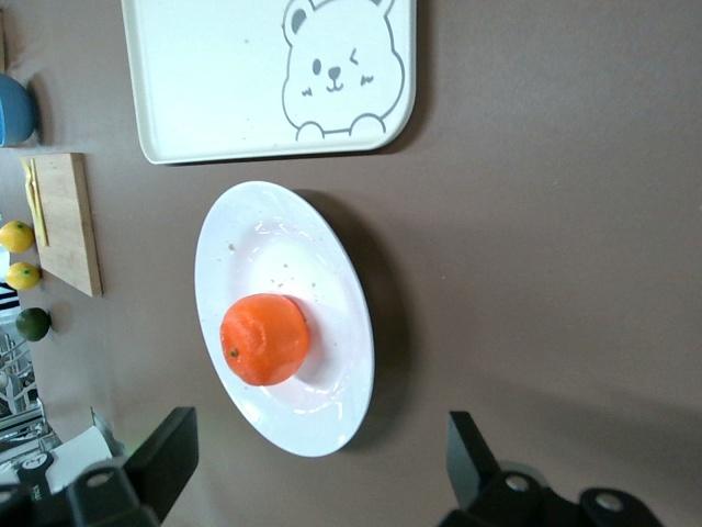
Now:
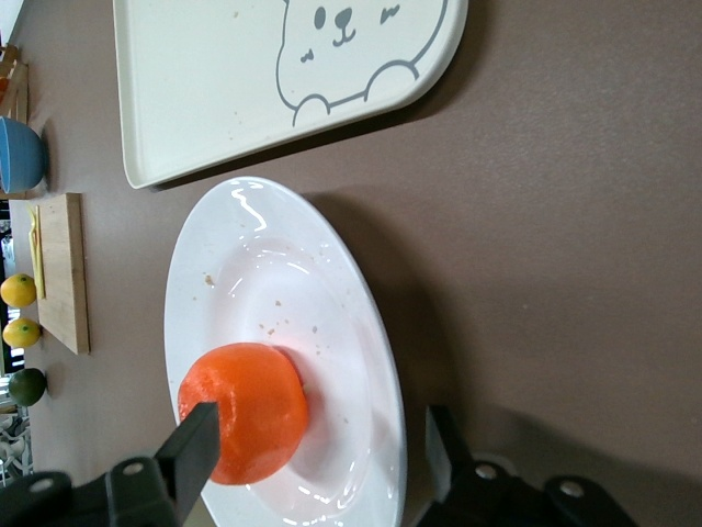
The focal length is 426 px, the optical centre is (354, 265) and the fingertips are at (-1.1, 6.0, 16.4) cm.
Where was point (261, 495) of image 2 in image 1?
[275, 395]
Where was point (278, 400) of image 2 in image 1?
[291, 331]
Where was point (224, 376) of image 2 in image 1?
[255, 316]
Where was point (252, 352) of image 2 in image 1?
[272, 301]
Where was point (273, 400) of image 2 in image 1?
[288, 331]
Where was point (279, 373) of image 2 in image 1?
[290, 314]
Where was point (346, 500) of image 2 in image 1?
[335, 394]
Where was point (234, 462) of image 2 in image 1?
[265, 371]
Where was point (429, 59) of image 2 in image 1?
[392, 121]
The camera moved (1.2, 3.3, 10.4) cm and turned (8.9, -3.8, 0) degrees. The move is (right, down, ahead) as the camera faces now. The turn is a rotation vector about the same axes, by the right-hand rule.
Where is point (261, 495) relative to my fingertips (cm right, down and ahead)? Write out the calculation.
In image 1: (275, 395)
Lens distortion: small
With the camera's turn undone = (275, 395) rotated by (-8.9, 3.8, 0) degrees = (300, 470)
Shift in x = 300 - 261 = 39 px
Pixels from centre = 300 - 354 = -54 px
Depth = (focal length · move right - pixels from centre · move ahead) / shift = (426 · 1.2 - (-54) · 10.4) / 39 = (511.2 - (-561.6)) / 39 = 1072.8 / 39 = 27.5 cm
Right of the camera ≈ -6.0 cm
Down from the camera ≈ 15.1 cm
Offset = (right, down, depth) - fingertips = (-6.0, 15.1, 27.5) - (-1.1, 6.0, 16.4) = (-4.9, 9.1, 11.1) cm
Between the fingers? no
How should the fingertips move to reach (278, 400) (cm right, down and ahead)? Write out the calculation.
In image 1: (291, 331)
Lens distortion: small
With the camera's turn undone = (291, 331) rotated by (-8.9, 3.8, 0) degrees = (318, 400)
Shift in x = 318 - 278 = 40 px
Pixels from centre = 318 - 354 = -36 px
Depth = (focal length · move right - pixels from centre · move ahead) / shift = (426 · 1.2 - (-36) · 10.4) / 40 = (511.2 - (-374.4)) / 40 = 885.6 / 40 = 22.1 cm
Right of the camera = (x - centre x) · depth / focal length = (278 - 354) · 22.1 / 426 = -3.9 cm
Down from the camera = (y - centre y) · depth / focal length = (400 - 265) · 22.1 / 426 = 7.0 cm
Offset = (right, down, depth) - fingertips = (-3.9, 7.0, 22.1) - (-1.1, 6.0, 16.4) = (-2.8, 1.0, 5.7) cm
Between the fingers? no
